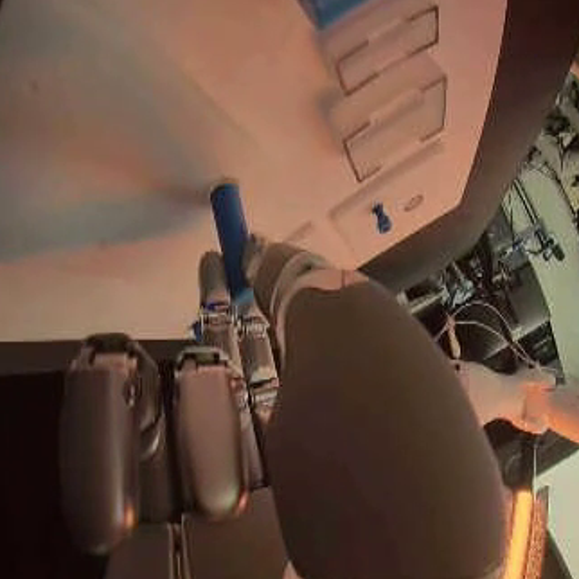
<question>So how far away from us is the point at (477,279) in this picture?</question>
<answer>About 62.4 centimeters from the camera.</answer>
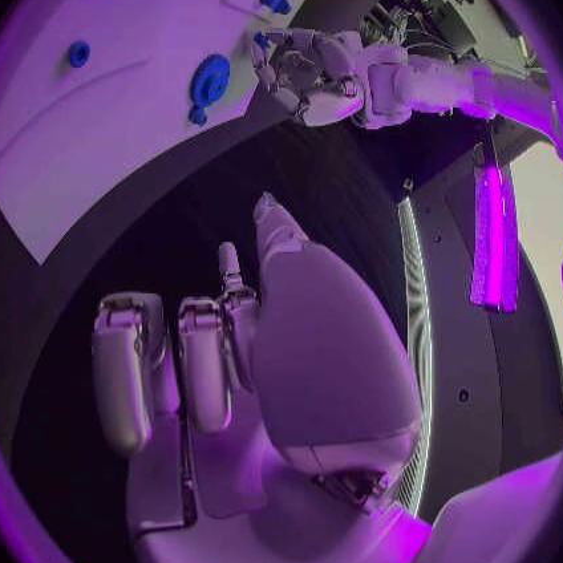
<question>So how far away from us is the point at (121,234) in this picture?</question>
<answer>About 20.3 centimeters from the camera.</answer>
